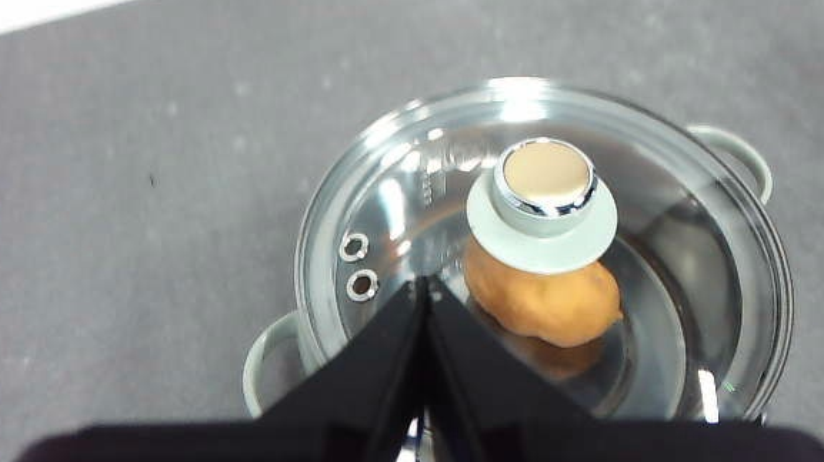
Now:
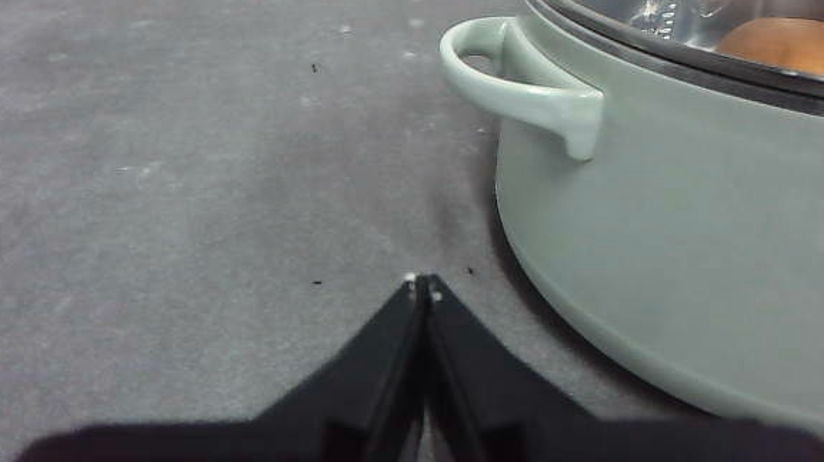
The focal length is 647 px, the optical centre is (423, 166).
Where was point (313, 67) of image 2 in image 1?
[151, 180]
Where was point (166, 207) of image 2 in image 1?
[54, 403]
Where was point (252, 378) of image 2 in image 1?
out of view
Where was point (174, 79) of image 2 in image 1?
[19, 221]
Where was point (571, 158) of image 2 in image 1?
hidden
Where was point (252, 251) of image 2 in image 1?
hidden
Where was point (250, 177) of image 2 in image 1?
[119, 350]
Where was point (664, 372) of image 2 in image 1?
out of view
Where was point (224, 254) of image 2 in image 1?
hidden
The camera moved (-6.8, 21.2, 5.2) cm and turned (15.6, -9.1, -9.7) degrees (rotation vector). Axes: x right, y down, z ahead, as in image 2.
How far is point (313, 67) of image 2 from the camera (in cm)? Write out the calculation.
Same point in image 1: (151, 180)
Lens distortion: small
Corrected for the turn = (151, 180) rotated by (-15.6, 9.1, 9.7) degrees = (245, 318)
Disparity in y = 318 - 67 = 251 px
Pixels from centre = 318 - 166 = 152 px
Depth = (focal length * move down - pixels from centre * move ahead) / disparity = (647 * 21.2 - 152 * 5.2) / 251 = (13716.4 - 790.4) / 251 = 12926 / 251 = 51.5 cm
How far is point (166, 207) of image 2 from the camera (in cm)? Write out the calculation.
Same point in image 1: (54, 403)
Lens distortion: small
Corrected for the turn = (54, 403) rotated by (-15.6, 9.1, 9.7) degrees = (92, 534)
Disparity in y = 534 - 207 = 327 px
Pixels from centre = 534 - 166 = 368 px
Depth = (focal length * move down - pixels from centre * move ahead) / disparity = (647 * 21.2 - 368 * 5.2) / 327 = (13716.4 - 1913.6) / 327 = 11802.8 / 327 = 36.1 cm
